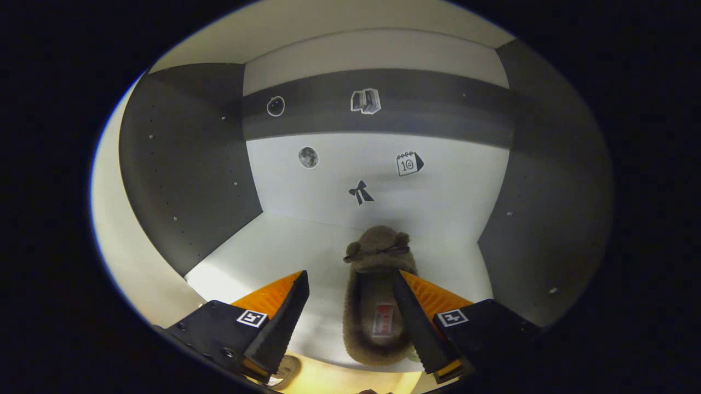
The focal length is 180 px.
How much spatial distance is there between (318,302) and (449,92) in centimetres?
37.6

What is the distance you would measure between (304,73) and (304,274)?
1.089 feet

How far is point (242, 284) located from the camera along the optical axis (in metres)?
0.20

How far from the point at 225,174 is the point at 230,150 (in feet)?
0.20

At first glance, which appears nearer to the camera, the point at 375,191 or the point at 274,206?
the point at 375,191

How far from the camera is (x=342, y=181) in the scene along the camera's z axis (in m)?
0.30

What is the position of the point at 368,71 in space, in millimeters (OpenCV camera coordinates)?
(25, -219, 192)

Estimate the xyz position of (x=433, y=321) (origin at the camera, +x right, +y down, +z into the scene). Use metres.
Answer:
(0.045, 0.075, 0.066)

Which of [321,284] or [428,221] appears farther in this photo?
[428,221]

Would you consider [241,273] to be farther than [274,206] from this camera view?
No

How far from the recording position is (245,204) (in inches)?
13.74

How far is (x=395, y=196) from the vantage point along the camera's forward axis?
0.926ft

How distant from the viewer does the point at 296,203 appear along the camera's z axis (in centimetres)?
35.4

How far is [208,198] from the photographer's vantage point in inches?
9.80

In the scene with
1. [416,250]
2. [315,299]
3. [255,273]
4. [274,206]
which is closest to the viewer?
[315,299]

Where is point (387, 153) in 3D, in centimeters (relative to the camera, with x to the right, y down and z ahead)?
(5.4, -8.2, 25.1)

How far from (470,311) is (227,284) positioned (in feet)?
1.00

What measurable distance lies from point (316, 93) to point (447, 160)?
0.24m

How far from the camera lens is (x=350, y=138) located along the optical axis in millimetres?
256

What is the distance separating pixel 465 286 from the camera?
0.19 m

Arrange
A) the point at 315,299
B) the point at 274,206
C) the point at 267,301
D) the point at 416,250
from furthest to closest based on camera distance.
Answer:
the point at 274,206
the point at 416,250
the point at 315,299
the point at 267,301

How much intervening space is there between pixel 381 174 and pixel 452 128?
13.9cm

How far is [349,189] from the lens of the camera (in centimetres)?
30.0
